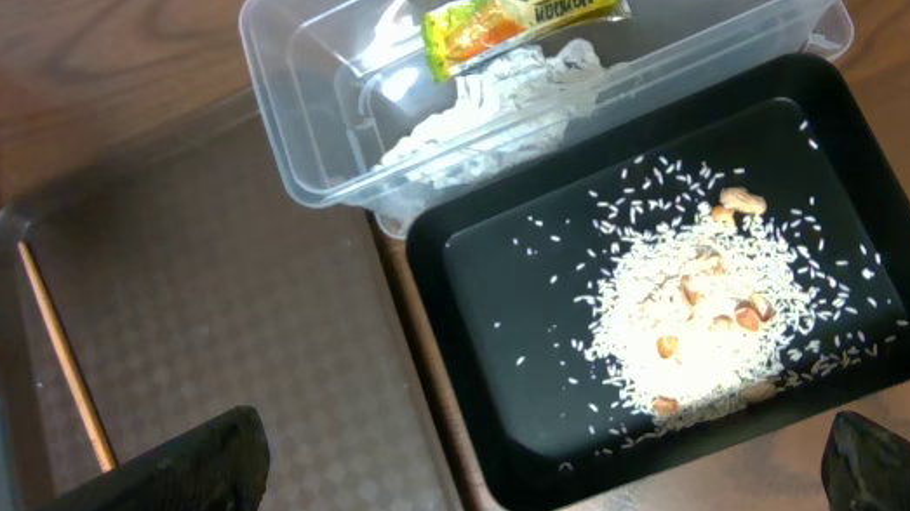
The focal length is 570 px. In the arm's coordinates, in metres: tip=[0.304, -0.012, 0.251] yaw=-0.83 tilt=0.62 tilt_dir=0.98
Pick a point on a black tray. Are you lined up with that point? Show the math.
Black tray: at (773, 124)
Spot straight below the gripper: (610, 381)
Gap right in the image ≈ 0.104 m
Gap up in the image ≈ 0.160 m
Image right, in the arm's axes = (cos(yaw), sin(yaw)) = (cos(-0.83), sin(-0.83)) = (0.675, -0.738)
Image up, in the arm's axes = (-sin(yaw), cos(yaw)) = (0.738, 0.675)
Move = gap right × image right + gap up × image up = 0.104 × (0.675, -0.738) + 0.160 × (0.738, 0.675) = (0.188, 0.031) m
New position = tip + move = (0.304, -0.012) + (0.188, 0.031) = (0.492, 0.019) m
Distance to move = √(0.188² + 0.031²) = 0.191 m
Lined up (within 0.02 m)? 0.191 ≥ 0.02, so no
